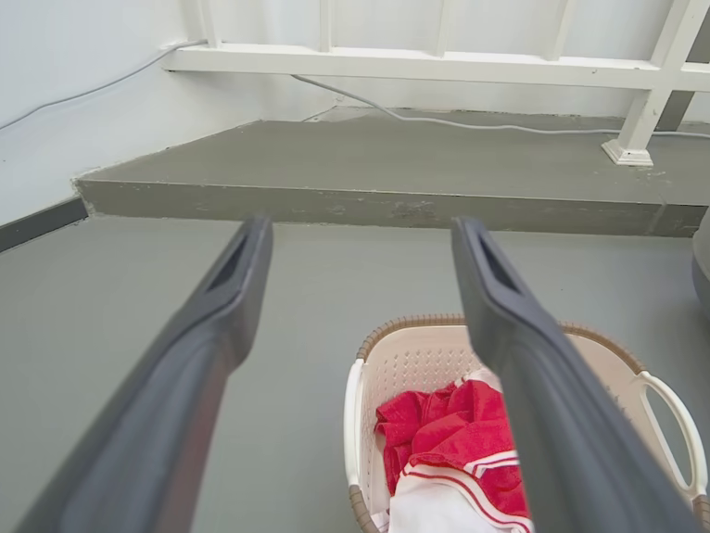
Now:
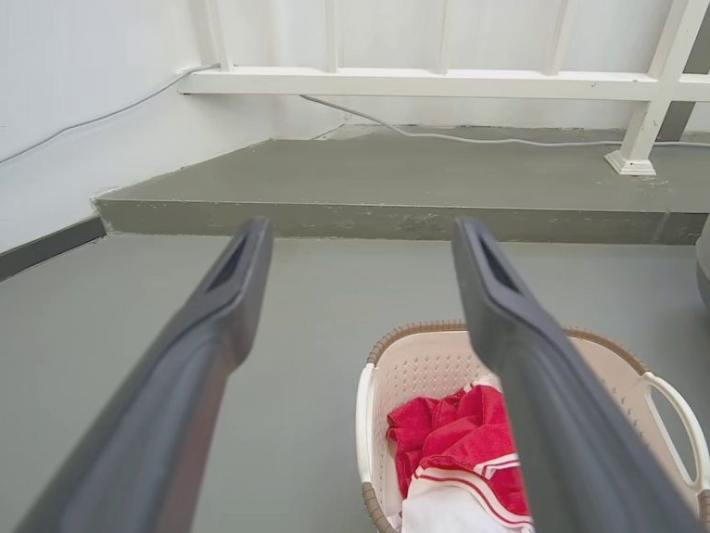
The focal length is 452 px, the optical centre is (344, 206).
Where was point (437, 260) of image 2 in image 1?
[430, 251]
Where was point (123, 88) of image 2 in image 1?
[105, 64]
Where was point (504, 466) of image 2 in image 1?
[496, 465]
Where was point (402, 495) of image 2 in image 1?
[390, 492]
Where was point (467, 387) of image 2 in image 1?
[458, 382]
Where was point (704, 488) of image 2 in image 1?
[700, 492]
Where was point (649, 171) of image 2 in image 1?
[646, 161]
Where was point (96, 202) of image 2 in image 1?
[77, 183]
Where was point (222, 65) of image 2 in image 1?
[210, 41]
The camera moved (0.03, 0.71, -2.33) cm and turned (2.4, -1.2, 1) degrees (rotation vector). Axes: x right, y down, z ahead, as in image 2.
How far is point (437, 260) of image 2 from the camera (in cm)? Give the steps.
Match in image 1: (430, 251)
Lens distortion: small
Corrected for the turn = (430, 251) rotated by (-2.4, 1.2, -1) degrees = (441, 269)
Disparity in y = 269 - 260 = 9 px, too small to triangulate
Depth: about 77.6 cm
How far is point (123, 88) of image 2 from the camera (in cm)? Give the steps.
Match in image 1: (105, 64)
Lens distortion: small
Corrected for the turn = (105, 64) rotated by (-2.4, 1.2, -1) degrees = (118, 90)
Disparity in x = 118 - 123 = -5 px, too small to triangulate
Depth: about 74.6 cm
